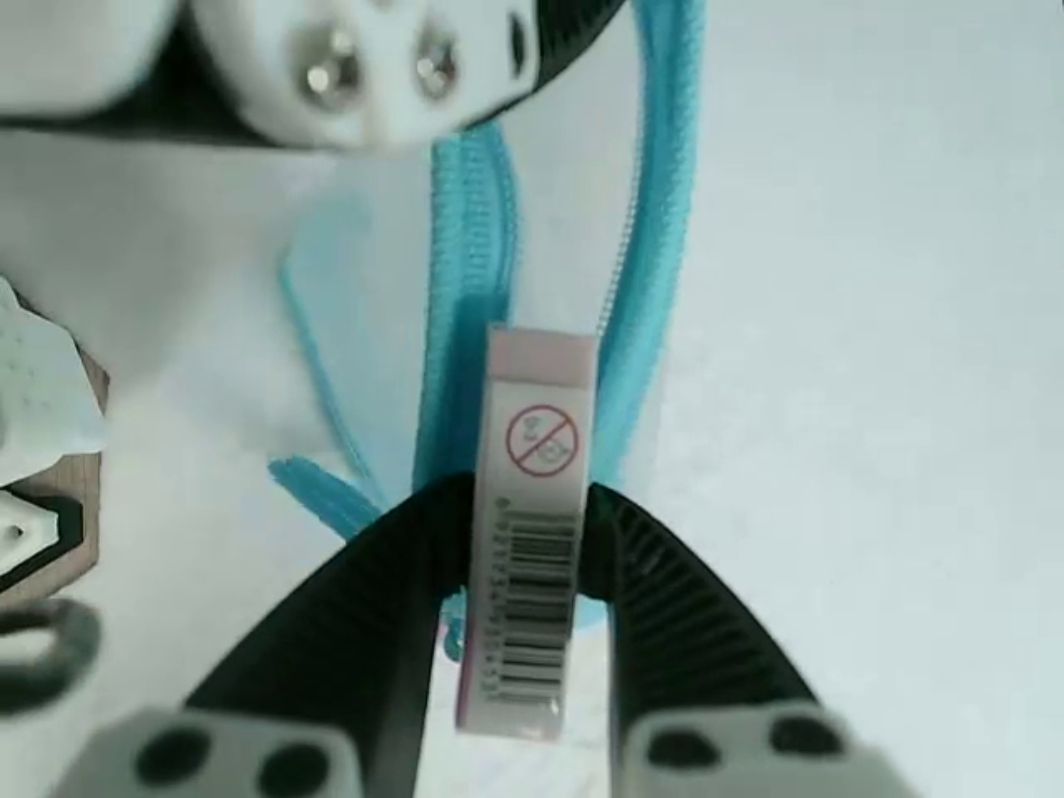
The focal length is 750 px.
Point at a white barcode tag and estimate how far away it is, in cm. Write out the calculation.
Position in the image: (529, 499)
Endpoints: (509, 736), (545, 334)
Span in the image = √((545 - 509)² + (736 - 334)²) = 404 px
True span ≈ 6.9 cm
Depth = focal length × true span / span in the image = 750 × 6.9 / 404 = 12.8 cm
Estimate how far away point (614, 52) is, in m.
0.28
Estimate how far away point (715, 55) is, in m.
0.29
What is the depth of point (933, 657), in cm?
32.7
